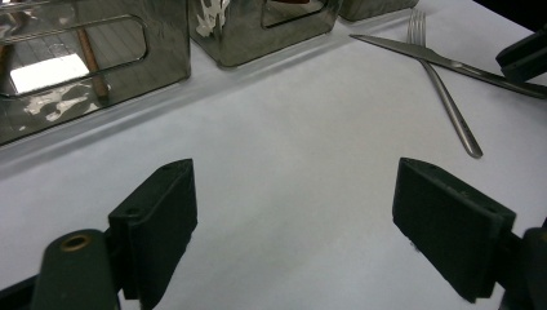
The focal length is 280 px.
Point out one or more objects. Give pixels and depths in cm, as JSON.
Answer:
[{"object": "knife", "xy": [452, 65], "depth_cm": 31.7}]

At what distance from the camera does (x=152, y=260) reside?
66 mm

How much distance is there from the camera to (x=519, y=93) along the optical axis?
31.2 centimetres

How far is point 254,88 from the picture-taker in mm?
236

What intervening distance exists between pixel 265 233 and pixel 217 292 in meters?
0.041

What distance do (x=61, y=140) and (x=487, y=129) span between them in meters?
0.348

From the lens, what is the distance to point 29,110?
0.521ft

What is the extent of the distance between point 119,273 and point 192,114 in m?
0.157

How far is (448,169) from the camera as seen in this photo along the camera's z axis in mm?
223

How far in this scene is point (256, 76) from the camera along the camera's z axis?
245 millimetres

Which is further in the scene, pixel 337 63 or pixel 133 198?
pixel 337 63

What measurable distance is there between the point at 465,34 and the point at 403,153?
0.269 meters

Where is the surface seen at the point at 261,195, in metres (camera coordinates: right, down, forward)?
(-0.008, 0.026, 0.180)

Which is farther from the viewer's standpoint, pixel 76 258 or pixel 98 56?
pixel 98 56

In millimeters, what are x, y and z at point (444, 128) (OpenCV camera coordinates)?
(155, -24, 252)

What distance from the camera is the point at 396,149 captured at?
0.226 m

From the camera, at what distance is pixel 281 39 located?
0.846ft

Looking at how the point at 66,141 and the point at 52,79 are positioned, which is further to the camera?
the point at 52,79
